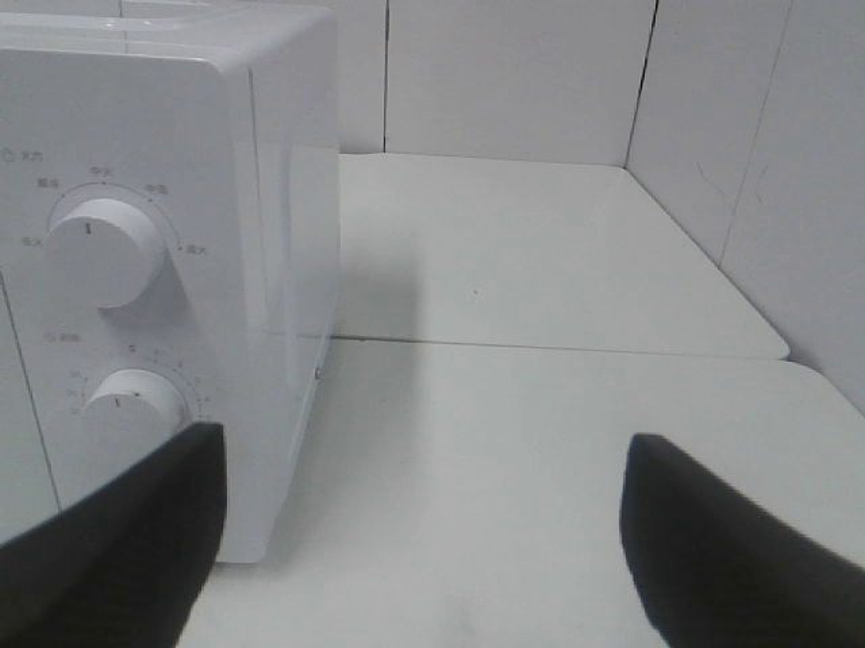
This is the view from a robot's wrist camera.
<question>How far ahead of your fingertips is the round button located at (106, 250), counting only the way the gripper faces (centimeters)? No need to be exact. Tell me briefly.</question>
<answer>About 13 centimetres.</answer>
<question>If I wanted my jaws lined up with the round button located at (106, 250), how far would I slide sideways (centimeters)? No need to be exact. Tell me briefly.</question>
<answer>11 centimetres left.</answer>
